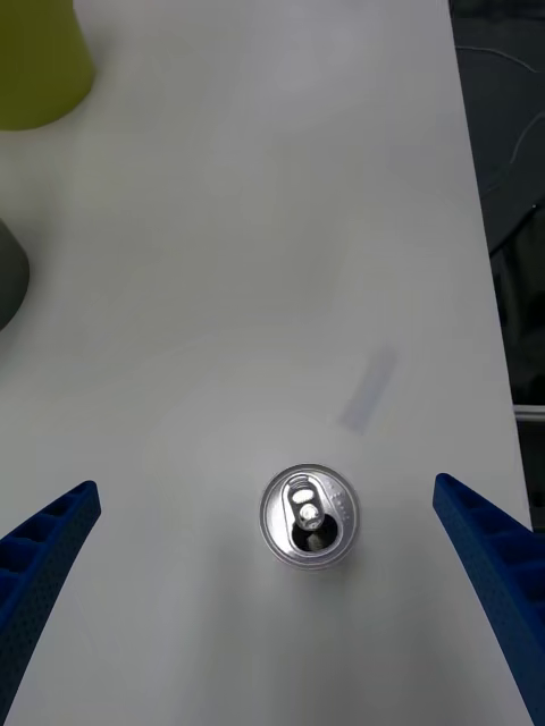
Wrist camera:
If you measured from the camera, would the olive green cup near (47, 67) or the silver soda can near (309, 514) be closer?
silver soda can
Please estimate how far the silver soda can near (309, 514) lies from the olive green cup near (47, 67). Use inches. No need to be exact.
21
